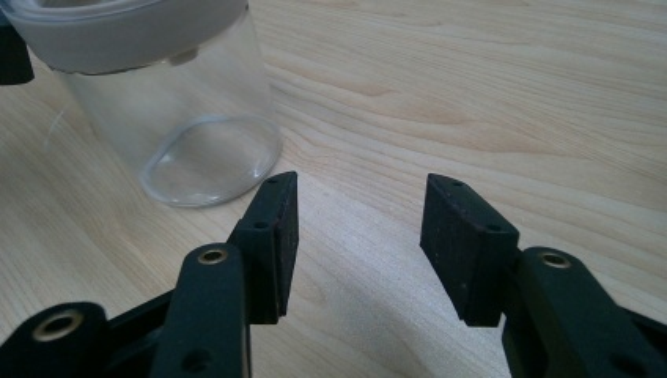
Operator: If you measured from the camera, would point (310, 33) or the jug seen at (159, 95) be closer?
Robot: The jug seen at (159, 95).
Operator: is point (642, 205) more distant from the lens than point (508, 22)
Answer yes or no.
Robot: No.
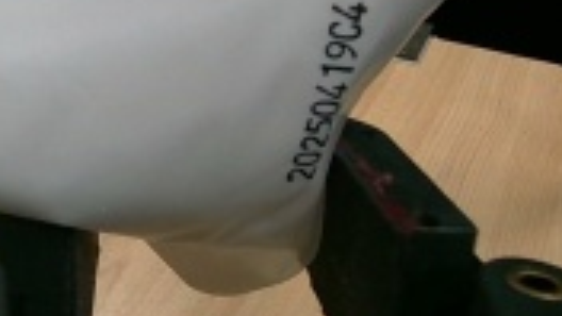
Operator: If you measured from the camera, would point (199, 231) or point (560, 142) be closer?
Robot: Point (199, 231).
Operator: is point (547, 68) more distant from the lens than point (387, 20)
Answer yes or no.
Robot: Yes.
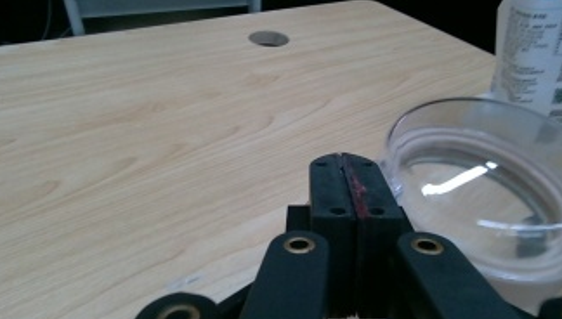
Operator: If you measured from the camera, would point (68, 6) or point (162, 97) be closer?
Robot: Point (162, 97).
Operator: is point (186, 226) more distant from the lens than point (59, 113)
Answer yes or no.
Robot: No.
